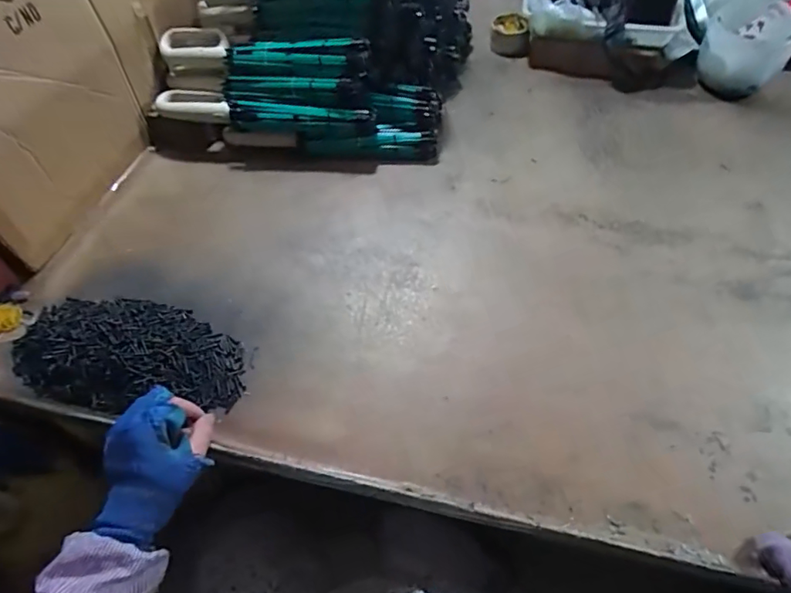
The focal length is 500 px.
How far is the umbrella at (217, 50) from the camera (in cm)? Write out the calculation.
Edges: (158, 44), (362, 44)
True size ≈ 32.4 cm
Size in the image = 362 - 158 = 204 px
Distance from the camera = focal length × true size / size in the image = 500 × 32.4 / 204 = 79.4 cm
